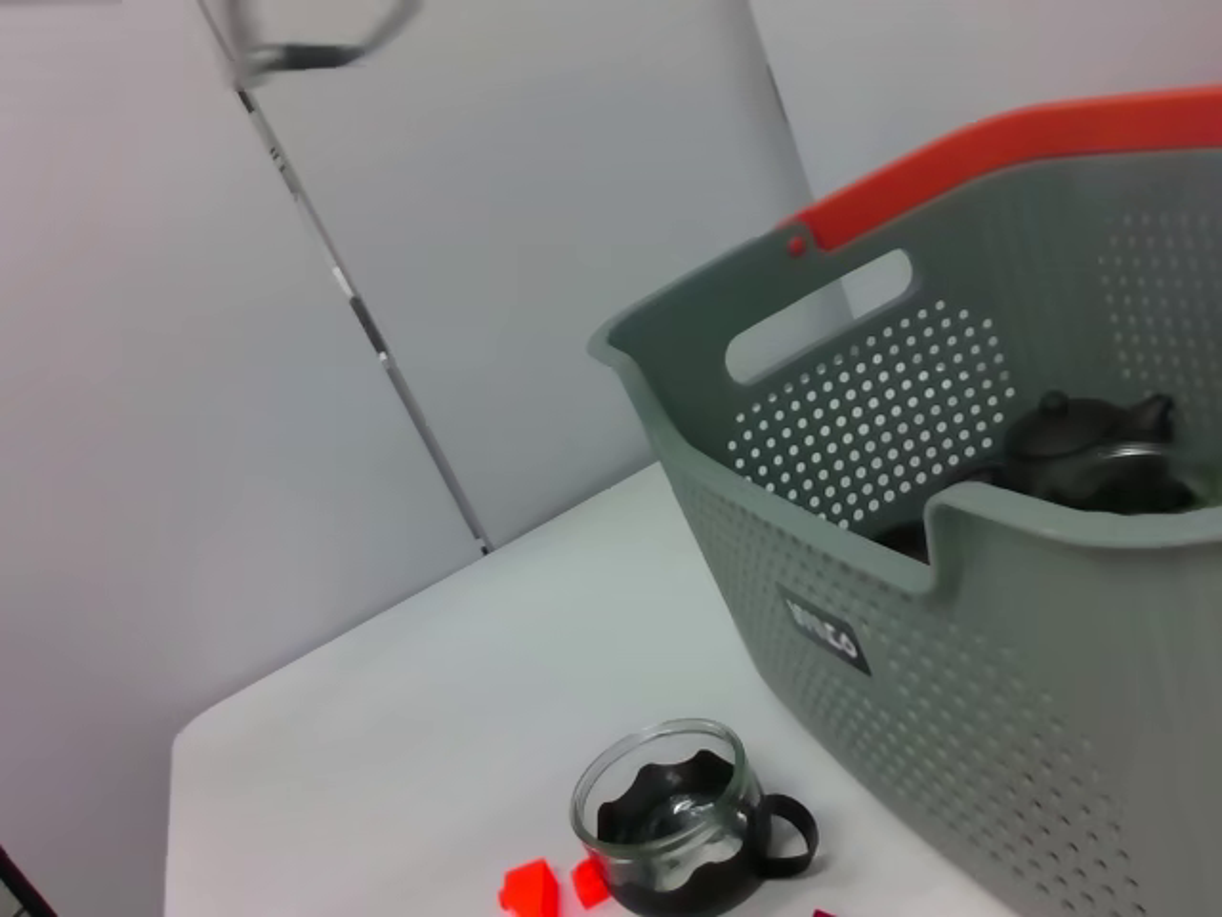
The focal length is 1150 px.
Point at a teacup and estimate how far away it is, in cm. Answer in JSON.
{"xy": [674, 824], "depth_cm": 48.2}
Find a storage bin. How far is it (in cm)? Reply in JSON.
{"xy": [995, 648], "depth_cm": 30.5}
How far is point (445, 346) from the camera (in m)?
0.79
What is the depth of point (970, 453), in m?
0.62
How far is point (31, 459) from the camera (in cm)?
72.0
